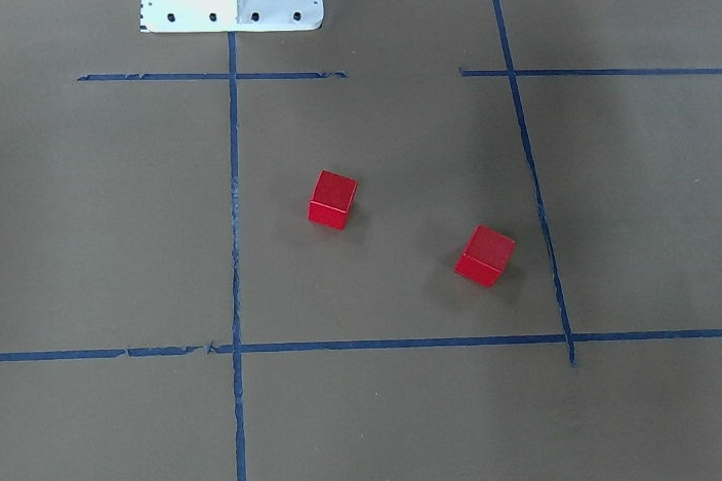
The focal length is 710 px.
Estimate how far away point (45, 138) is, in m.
0.941
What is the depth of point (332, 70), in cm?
101.3
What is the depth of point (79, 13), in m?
1.029
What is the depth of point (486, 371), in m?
0.838
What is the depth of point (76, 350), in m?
0.826
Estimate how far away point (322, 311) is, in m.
0.858
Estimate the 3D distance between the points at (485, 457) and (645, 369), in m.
0.230
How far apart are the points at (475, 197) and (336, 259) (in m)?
0.208
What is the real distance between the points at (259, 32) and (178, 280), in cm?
40.1
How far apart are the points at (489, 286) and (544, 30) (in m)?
0.445
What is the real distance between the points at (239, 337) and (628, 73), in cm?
69.0
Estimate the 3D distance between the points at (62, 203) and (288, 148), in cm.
30.5
